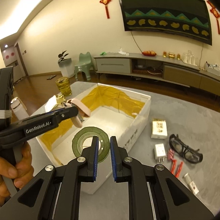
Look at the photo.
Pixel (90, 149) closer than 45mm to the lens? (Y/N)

N

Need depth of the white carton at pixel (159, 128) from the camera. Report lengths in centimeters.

32.0

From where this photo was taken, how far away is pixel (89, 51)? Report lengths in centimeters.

190.6

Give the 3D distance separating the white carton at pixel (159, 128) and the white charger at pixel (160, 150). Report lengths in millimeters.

81

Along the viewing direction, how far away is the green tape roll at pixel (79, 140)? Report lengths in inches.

5.0

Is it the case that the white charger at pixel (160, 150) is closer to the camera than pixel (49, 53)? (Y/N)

Y

